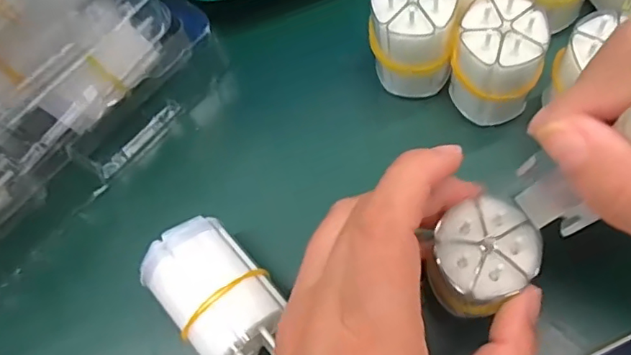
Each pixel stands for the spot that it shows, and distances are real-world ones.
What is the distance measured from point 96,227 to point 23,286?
40 mm

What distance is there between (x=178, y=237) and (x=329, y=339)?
3.64 inches

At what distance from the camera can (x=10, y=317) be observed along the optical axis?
285 millimetres

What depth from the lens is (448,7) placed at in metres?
0.229

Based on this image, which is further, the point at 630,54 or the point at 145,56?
the point at 145,56

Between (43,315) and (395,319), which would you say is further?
(43,315)

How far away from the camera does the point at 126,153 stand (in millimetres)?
293

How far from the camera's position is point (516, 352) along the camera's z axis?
0.585 ft

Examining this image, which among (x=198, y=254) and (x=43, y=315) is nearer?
(x=198, y=254)

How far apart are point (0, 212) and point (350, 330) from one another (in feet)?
0.636

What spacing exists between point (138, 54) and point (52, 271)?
0.366 feet

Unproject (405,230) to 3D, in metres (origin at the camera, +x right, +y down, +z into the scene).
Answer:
(0.028, 0.016, 0.165)

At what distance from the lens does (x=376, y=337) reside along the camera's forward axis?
0.522 ft

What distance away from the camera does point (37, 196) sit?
11.33 inches

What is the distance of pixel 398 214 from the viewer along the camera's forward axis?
166 mm

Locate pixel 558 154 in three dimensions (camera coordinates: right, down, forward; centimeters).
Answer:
(7.2, -0.7, 15.1)

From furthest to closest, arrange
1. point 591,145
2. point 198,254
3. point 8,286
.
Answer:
point 8,286 > point 198,254 > point 591,145

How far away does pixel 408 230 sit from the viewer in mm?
165

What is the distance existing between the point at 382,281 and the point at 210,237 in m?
0.098

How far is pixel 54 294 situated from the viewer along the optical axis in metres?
0.292

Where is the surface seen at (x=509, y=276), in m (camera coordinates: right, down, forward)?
(0.071, 0.036, 0.189)

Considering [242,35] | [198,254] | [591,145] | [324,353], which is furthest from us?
[242,35]

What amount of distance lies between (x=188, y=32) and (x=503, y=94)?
0.159 metres
